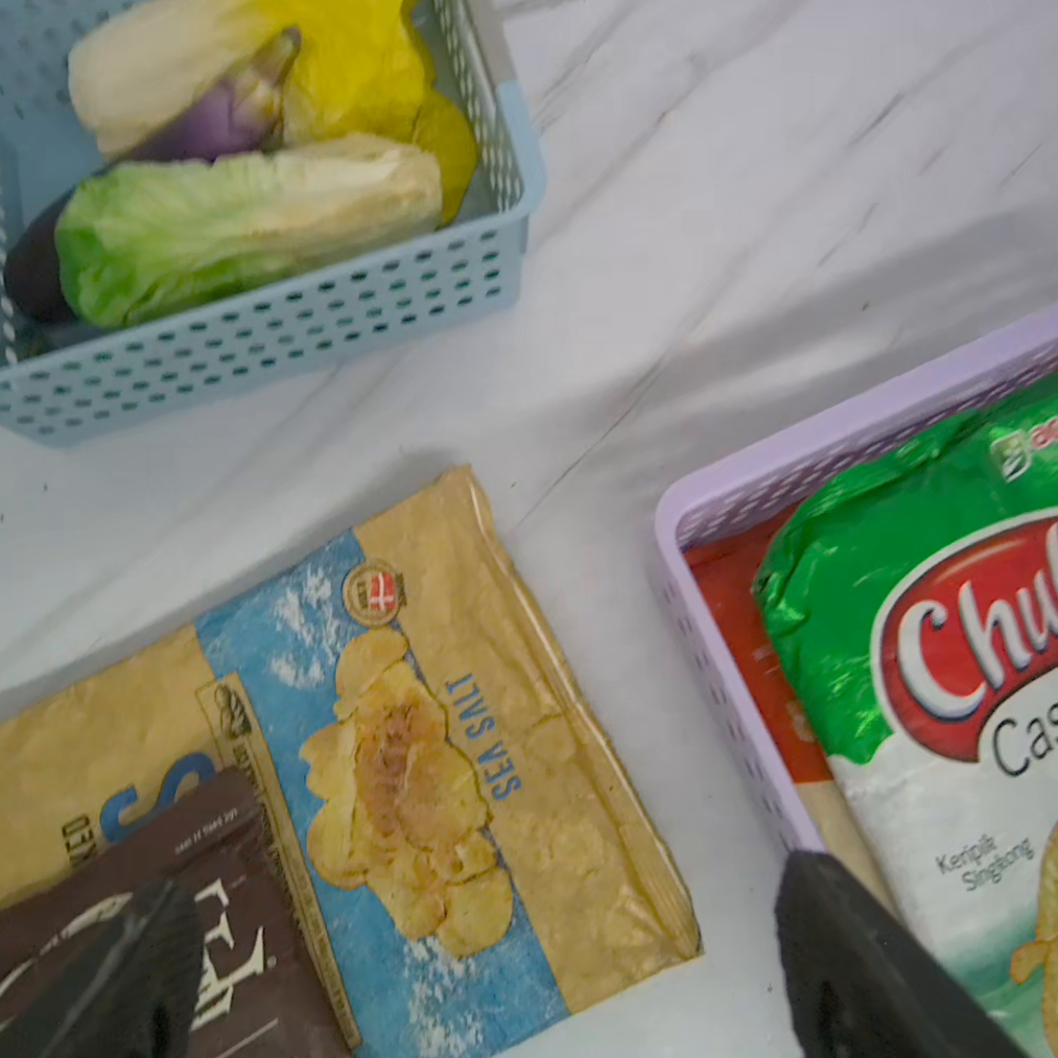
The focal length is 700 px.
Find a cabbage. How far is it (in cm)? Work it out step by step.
Location: (173, 235)
Opposite edges: (59, 267), (424, 151)
Apparent size = √((424 - 59)² + (267 - 151)²) = 383 px
Actual size ≈ 17.6 cm
Depth = focal length · actual size / apparent size = 700 · 17.6 / 383 = 32.2 cm
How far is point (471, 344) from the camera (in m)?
0.375
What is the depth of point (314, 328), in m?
0.335
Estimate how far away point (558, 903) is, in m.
0.286
